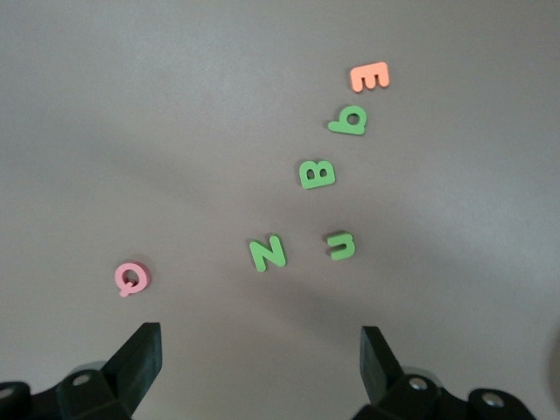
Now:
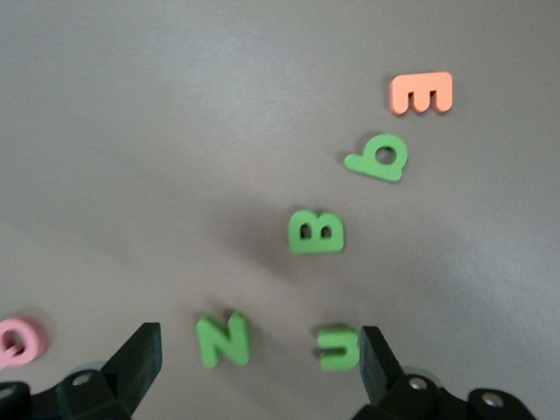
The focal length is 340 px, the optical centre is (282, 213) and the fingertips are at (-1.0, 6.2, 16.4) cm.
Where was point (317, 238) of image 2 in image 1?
[318, 177]
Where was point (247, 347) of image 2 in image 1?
[283, 255]
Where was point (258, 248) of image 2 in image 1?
[281, 190]
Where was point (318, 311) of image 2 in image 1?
[325, 224]
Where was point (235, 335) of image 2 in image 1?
[275, 248]
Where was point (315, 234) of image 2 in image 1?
[316, 174]
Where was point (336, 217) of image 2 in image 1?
[328, 162]
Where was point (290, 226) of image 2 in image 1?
[300, 172]
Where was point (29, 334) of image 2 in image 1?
[140, 271]
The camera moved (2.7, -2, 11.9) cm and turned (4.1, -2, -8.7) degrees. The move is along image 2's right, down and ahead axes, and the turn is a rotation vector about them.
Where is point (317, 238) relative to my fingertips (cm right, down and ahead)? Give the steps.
Same point in image 1: (318, 177)
Lens distortion: small
With the camera's turn undone = (318, 177) rotated by (-4.1, 2, 8.7) degrees = (333, 208)
Disparity in y = 208 - 238 = -30 px
Pixels from centre = 208 - 213 = -5 px
Depth = (focal length · move down - pixels from centre · move ahead) / disparity = (340 · (-2) - (-5) · 11.9) / (-30) = (-680 - (-59.5)) / (-30) = -620.5 / (-30) = 20.7 cm
Right of the camera = (x - centre x) · depth / focal length = (317 - 282) · 20.7 / 340 = 2.1 cm
Down from the camera = (y - centre y) · depth / focal length = (238 - 213) · 20.7 / 340 = 1.5 cm
Offset = (right, down, depth) - fingertips = (2.1, 1.5, 20.7) - (-1.0, 6.2, 16.4) = (3.1, -4.7, 4.3) cm
Would the fingertips close on that exact spot? no
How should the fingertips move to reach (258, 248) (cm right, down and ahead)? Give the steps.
Same point in image 1: (281, 190)
Lens distortion: small
With the camera's turn undone = (281, 190) rotated by (-4.1, 2, 8.7) degrees = (294, 215)
Disparity in x = 294 - 258 = 36 px
Pixels from centre = 294 - 282 = 12 px
Depth = (focal length · move right - pixels from centre · move ahead) / disparity = (340 · 2.7 - 12 · 11.9) / 36 = (918 - 142.8) / 36 = 775.2 / 36 = 21.5 cm
Right of the camera = (x - centre x) · depth / focal length = (258 - 282) · 21.5 / 340 = -1.5 cm
Down from the camera = (y - centre y) · depth / focal length = (248 - 213) · 21.5 / 340 = 2.2 cm
Offset = (right, down, depth) - fingertips = (-1.5, 2.2, 21.5) - (-1.0, 6.2, 16.4) = (-0.5, -4.0, 5.1) cm
Would the fingertips close on that exact spot? no
